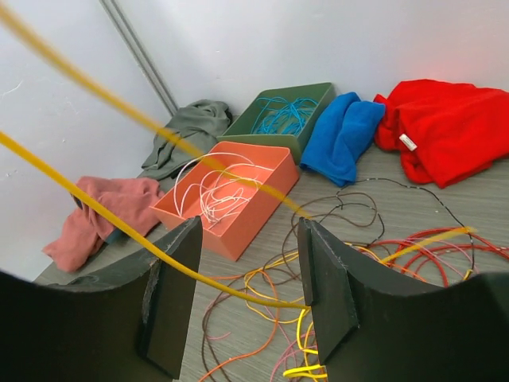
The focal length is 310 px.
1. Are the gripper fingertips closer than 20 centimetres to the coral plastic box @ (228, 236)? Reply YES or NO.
NO.
